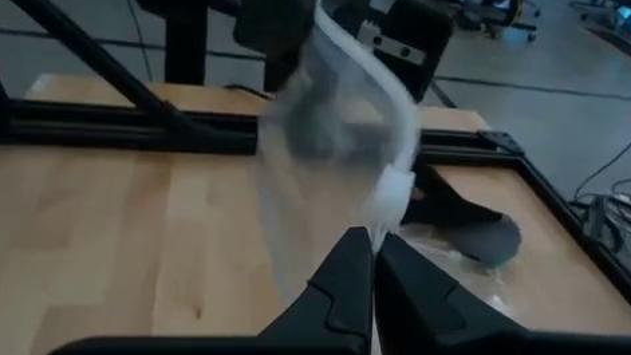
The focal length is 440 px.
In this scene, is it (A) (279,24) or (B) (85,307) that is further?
(B) (85,307)

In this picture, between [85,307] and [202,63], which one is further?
[202,63]

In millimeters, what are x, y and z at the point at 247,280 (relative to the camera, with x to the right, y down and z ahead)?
(-66, 99, 423)

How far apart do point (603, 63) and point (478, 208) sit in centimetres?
442.0

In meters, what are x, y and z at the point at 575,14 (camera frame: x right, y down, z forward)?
(3.185, -2.003, 5.219)

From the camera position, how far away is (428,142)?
0.68m

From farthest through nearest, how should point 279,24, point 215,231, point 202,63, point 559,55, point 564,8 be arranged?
point 564,8
point 559,55
point 202,63
point 215,231
point 279,24

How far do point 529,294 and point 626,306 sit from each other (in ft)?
0.39

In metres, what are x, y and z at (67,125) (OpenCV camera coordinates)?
(-0.310, -0.065, 0.547)

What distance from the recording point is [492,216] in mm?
484

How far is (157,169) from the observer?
0.53m

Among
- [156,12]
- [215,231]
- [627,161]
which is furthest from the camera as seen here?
[627,161]

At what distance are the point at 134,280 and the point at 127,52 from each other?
2.37m

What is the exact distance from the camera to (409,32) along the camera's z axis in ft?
0.92

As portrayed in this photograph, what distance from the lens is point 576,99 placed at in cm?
310.9

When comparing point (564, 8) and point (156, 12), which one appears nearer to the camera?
point (156, 12)

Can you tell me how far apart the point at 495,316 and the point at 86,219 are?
18.22 inches

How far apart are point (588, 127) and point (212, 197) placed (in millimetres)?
2952

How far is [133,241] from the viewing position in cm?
43.4

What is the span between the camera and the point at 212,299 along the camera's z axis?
39.8 cm

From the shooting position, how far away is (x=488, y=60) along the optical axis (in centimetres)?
344.3

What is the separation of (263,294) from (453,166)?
0.38m

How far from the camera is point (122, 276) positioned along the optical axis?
40.1 cm
